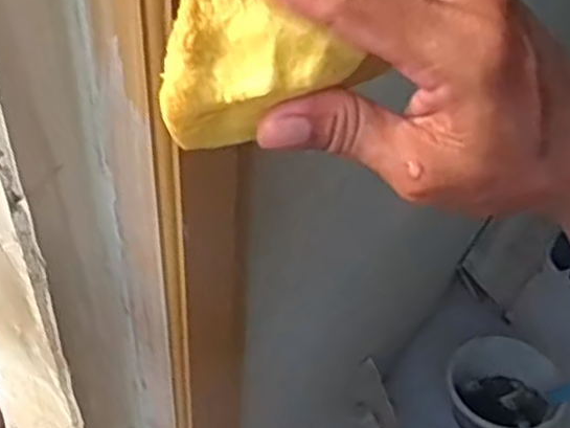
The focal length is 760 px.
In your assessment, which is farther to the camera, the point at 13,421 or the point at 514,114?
the point at 13,421

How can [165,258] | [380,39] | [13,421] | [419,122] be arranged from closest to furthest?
1. [380,39]
2. [419,122]
3. [165,258]
4. [13,421]

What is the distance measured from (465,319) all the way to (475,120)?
5.232 feet

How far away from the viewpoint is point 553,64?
276 millimetres

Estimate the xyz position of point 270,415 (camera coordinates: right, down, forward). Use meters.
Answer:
(-0.030, 0.425, 1.573)

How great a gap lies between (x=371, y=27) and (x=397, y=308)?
1.466 m

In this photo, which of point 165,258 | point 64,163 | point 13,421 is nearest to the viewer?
point 64,163

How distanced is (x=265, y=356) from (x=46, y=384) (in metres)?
1.031

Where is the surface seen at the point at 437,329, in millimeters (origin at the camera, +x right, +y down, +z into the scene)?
(335, 256, 1709)

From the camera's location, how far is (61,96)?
0.412 m

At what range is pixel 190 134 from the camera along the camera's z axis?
277 mm

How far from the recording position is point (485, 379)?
1.812 m

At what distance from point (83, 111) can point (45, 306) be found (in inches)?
5.57

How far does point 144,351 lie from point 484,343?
1.348 metres

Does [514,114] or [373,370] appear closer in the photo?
[514,114]

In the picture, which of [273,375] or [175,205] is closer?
[175,205]

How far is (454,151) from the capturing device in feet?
0.904

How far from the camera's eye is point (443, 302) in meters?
1.744

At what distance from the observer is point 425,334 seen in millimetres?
1692

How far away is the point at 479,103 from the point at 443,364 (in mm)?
1495

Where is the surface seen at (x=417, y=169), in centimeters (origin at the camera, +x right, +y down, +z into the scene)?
(4.6, -1.5, 27.7)

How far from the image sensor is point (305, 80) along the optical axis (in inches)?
10.61

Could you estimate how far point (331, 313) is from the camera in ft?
5.364
